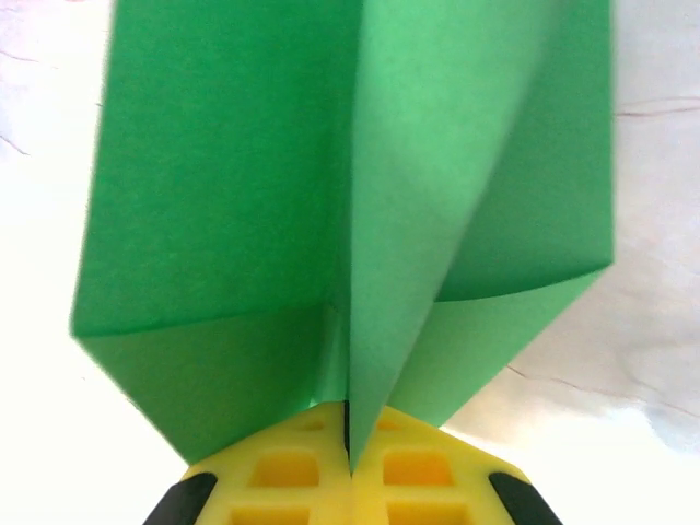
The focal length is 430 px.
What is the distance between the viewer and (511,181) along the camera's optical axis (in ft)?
0.232

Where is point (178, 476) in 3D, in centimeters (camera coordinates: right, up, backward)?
(-5.4, -6.9, -13.9)

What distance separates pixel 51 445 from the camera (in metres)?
0.162

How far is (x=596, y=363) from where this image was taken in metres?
0.082

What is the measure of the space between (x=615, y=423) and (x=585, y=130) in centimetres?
5.7

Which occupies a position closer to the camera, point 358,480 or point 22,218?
point 358,480

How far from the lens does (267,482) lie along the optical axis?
0.228 ft

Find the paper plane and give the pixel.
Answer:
(350, 197)

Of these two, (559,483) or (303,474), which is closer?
(303,474)

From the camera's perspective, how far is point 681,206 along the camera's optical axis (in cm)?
6.9

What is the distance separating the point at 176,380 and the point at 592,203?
0.072 meters

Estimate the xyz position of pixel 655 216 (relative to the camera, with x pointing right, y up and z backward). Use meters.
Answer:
(0.052, 0.008, -0.071)

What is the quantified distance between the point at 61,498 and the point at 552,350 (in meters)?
0.194

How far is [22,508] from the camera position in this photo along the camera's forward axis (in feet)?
0.610

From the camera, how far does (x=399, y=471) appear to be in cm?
7.1

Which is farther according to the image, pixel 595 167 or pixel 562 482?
pixel 562 482

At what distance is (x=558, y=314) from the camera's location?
0.266 feet
